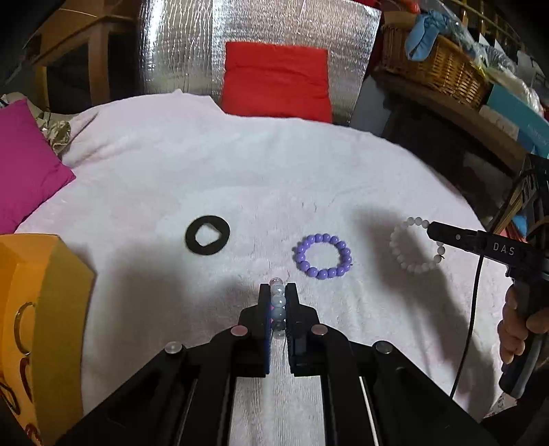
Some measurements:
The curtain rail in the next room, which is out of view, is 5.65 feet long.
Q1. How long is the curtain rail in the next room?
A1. 5.65 feet

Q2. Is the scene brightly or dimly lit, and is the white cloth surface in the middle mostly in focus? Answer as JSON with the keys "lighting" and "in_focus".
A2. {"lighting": "bright", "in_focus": true}

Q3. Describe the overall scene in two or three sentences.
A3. A black gripper reaches over a surface draped in a white cloth, on which several ring-shaped items and beaded bracelets are laid out. A second black gripper, held by a hand, comes in from the right. Around the edges are bright cushions, a yellow container and a wicker basket.

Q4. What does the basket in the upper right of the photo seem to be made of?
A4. Woven wicker

Q5. Is the point at <240, 178> less than 500 mm away from where the picture was taken? Return a boolean.
A5. True

Q6. how far is it the point at <240, 178> to the point at <264, 298>
Give it in millimeters. A rough figure will do.
A6. 211

